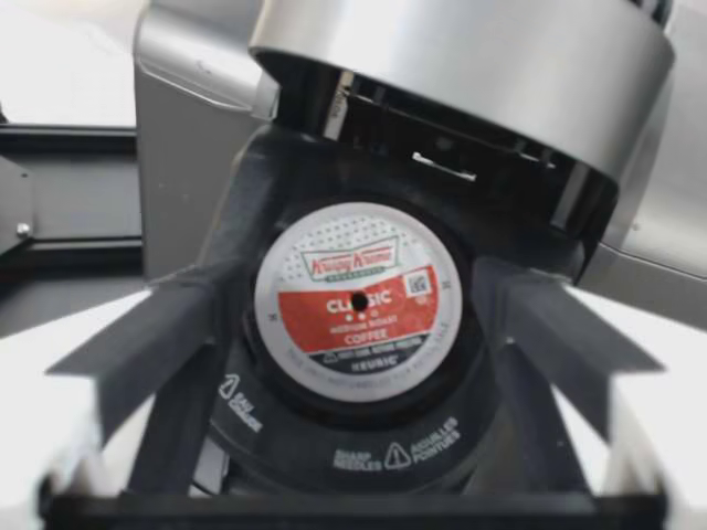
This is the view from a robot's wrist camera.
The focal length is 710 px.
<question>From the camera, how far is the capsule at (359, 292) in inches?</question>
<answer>6.5 in</answer>
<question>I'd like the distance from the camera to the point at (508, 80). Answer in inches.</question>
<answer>5.4 in</answer>
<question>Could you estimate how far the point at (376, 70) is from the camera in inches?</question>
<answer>5.4 in</answer>
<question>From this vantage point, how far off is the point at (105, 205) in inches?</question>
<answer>23.1 in</answer>
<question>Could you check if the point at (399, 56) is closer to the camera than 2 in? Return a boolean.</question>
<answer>false</answer>
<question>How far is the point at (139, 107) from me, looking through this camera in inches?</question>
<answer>10.1 in</answer>
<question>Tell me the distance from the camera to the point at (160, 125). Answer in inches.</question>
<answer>10.1 in</answer>
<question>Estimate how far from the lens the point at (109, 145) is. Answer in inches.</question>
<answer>25.3 in</answer>
